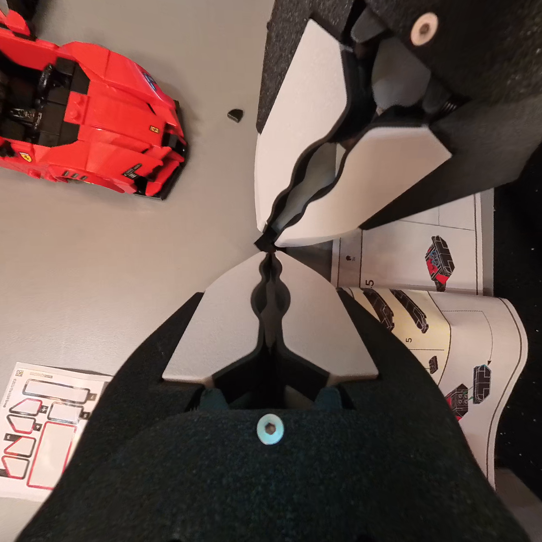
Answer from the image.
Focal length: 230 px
If I'm looking through this camera, how far away is the point at 108,145? No need to be exact.
4 in.
Where along the depth axis is the point at 450,450, counting from the camera? No need to be exact.
2 in.
How far apart are the point at 225,261 and the point at 286,27 in real space, point to point? No need to be exact.
4 in.
